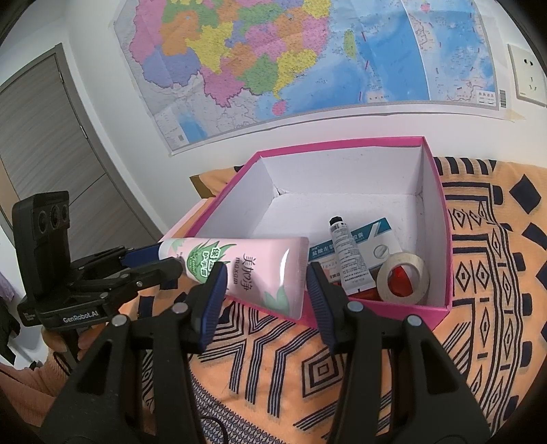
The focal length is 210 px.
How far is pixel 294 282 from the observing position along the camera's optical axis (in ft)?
0.394

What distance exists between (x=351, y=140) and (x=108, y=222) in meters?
1.414

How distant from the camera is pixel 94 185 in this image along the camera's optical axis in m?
0.999

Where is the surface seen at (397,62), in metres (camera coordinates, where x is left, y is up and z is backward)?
(-0.190, 0.219, -0.196)

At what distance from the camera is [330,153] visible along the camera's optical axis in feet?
1.022

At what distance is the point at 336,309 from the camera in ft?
0.246

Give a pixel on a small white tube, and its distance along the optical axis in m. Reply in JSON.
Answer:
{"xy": [349, 256], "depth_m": 0.215}

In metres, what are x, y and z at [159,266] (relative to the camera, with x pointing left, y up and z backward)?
(0.083, -0.040, -0.147)

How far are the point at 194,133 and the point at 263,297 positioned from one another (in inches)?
21.92

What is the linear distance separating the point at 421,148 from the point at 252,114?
0.330m

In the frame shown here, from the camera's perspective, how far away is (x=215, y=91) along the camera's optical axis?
414 mm

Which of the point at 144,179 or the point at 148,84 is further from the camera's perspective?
the point at 144,179

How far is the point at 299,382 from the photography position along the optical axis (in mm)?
164

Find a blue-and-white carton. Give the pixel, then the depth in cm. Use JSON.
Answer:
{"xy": [373, 239], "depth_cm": 22.8}

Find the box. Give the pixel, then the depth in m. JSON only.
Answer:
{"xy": [342, 142], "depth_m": 0.286}

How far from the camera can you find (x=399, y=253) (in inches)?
7.50

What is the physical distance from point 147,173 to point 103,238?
574mm

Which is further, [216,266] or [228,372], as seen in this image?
[228,372]

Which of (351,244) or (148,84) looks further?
(148,84)

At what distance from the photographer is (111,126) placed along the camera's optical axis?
0.881 meters

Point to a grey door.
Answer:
(41, 143)
